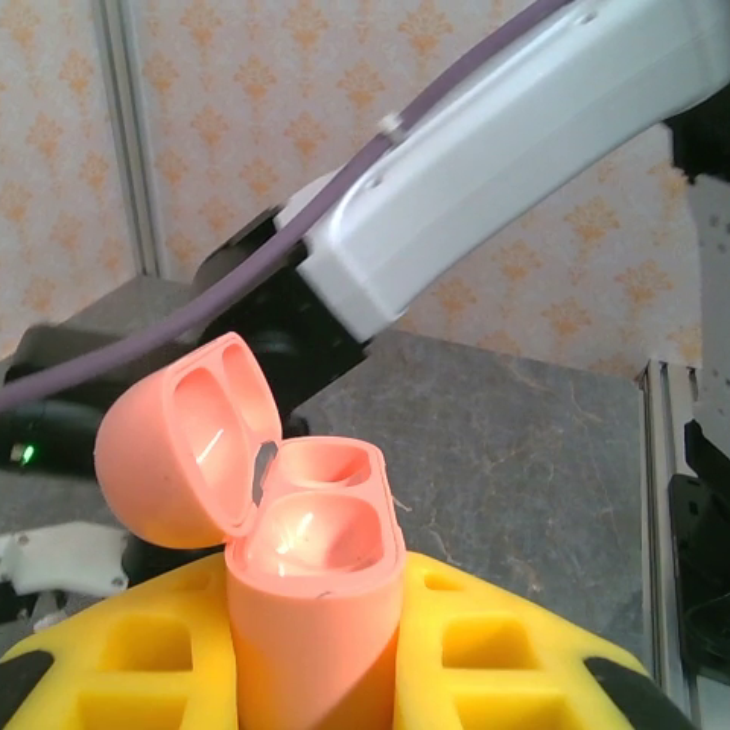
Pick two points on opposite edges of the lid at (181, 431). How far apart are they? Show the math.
Real size ≈ 2.0 cm
Edges: (151, 376), (238, 534)
Size in the image = sqrt((238 - 151)^2 + (534 - 376)^2) = 180 px
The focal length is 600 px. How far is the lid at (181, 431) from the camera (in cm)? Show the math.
Depth = focal length * real size / size in the image = 600 * 2.0 / 180 = 6.7 cm
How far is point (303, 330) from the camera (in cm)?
24.1
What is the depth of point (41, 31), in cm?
70.1
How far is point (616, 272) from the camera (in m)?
0.684
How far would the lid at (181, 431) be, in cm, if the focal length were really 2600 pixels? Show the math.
Depth = focal length * real size / size in the image = 2600 * 2.0 / 180 = 28.9 cm
